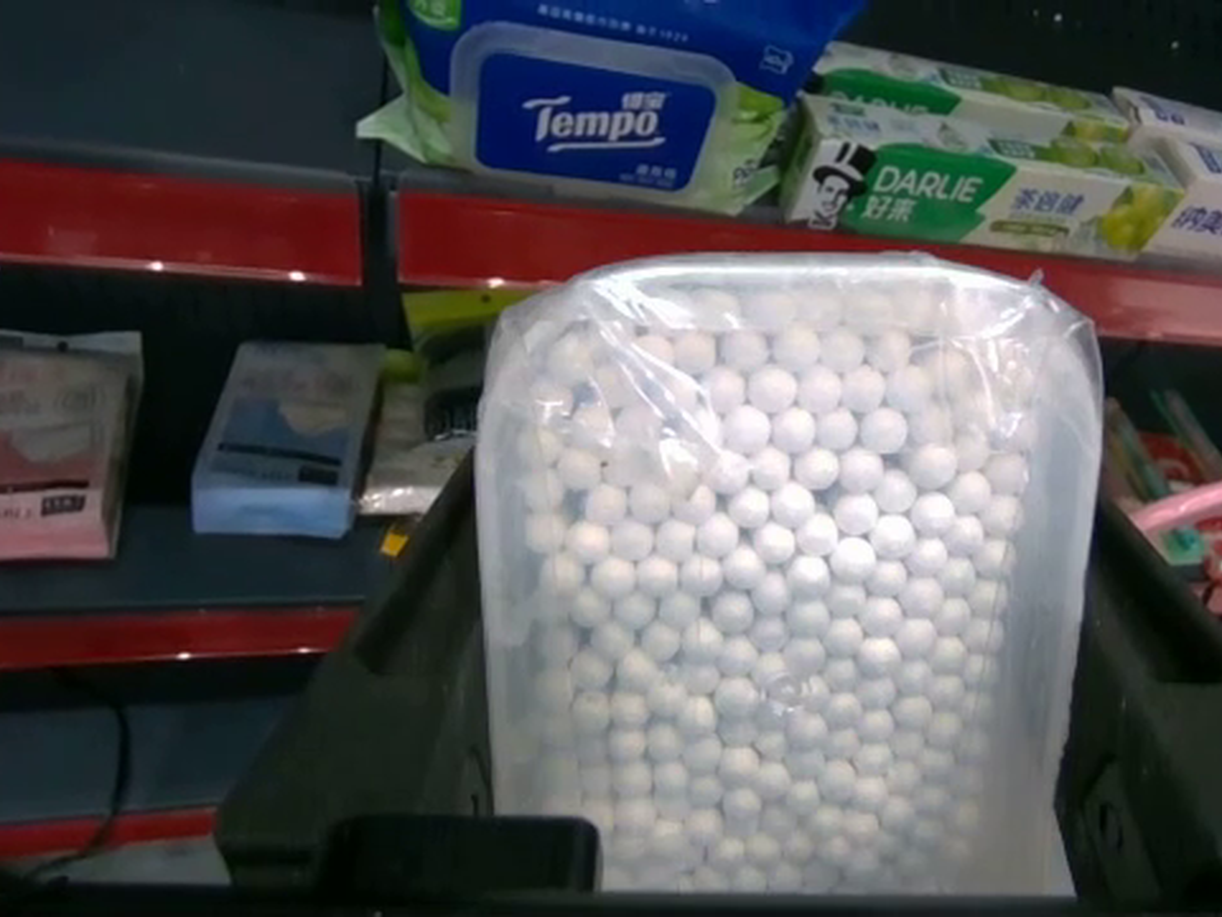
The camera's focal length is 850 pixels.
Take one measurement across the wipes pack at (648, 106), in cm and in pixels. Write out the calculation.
Actual span ≈ 18.6 cm
Edges: (385, 106), (790, 106)
Apparent span = 790 - 385 = 405 px
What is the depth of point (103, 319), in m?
0.759
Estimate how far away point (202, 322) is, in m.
0.777
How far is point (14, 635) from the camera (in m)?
0.648
